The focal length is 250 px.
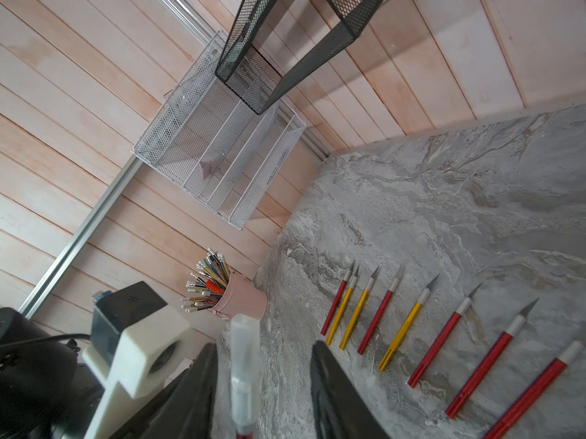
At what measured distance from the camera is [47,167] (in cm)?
51.1

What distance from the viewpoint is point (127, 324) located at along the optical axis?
0.382 ft

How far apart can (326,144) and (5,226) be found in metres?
0.845

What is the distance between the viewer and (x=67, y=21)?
498 mm

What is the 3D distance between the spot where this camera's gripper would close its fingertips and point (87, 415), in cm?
15.6

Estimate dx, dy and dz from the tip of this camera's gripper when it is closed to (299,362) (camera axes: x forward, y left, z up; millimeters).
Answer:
(344, -19, -186)

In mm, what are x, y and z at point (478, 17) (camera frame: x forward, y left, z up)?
(367, -254, 262)

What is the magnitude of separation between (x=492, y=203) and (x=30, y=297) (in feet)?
2.943

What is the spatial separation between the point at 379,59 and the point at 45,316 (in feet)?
3.058

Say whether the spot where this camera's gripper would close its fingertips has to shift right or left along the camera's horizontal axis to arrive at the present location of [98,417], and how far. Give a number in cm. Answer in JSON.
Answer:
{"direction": "left", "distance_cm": 9.3}

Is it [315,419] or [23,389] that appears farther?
[23,389]

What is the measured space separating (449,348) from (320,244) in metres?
0.315

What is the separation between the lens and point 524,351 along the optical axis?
0.838 ft

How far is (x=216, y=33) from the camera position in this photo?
0.560 m

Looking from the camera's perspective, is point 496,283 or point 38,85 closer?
point 496,283

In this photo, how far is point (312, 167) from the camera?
0.796 meters

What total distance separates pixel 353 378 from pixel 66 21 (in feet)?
2.879

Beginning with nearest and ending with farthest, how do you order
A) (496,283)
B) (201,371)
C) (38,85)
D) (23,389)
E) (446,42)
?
(201,371), (23,389), (496,283), (446,42), (38,85)

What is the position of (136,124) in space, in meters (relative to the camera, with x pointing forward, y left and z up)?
(0.583, 0.402, 0.226)

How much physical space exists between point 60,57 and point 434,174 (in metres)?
0.818

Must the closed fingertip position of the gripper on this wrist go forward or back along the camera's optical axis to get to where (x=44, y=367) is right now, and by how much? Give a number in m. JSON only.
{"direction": "forward", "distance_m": 0.043}

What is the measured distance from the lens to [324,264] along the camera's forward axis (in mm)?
531

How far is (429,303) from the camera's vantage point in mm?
338

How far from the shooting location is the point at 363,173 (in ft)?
1.965

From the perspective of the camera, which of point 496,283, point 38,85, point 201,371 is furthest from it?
point 38,85

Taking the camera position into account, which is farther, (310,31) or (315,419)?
(310,31)

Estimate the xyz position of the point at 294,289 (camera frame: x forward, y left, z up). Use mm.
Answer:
(557, 1, -146)
